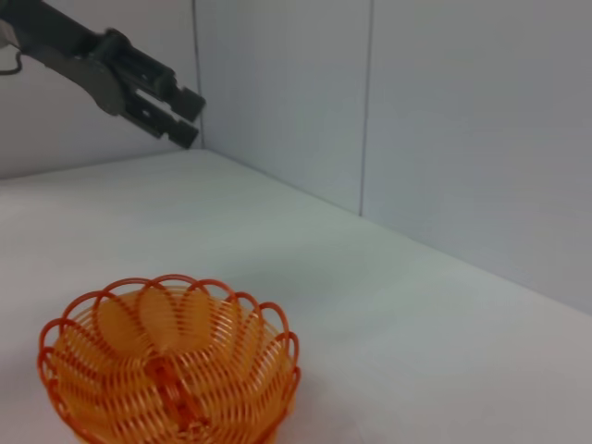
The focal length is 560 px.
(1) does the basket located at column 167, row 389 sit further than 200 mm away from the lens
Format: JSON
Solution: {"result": true}
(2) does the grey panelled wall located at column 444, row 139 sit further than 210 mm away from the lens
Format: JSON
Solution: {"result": true}
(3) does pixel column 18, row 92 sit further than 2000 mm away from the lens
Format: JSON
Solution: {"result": false}
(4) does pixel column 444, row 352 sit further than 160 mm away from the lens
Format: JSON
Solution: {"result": true}
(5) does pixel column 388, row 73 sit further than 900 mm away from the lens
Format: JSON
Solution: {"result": false}
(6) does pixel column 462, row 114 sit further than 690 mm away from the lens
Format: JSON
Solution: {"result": false}
